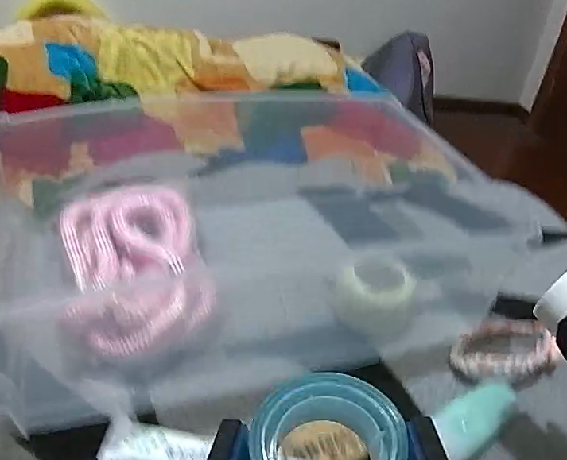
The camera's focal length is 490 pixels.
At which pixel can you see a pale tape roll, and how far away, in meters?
[375, 291], 0.193m
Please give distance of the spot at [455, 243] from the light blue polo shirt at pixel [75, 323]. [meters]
not found
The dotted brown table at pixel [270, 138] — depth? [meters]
no dotted brown table in view
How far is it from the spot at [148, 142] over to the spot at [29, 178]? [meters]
0.075m
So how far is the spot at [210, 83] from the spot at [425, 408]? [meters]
0.718m
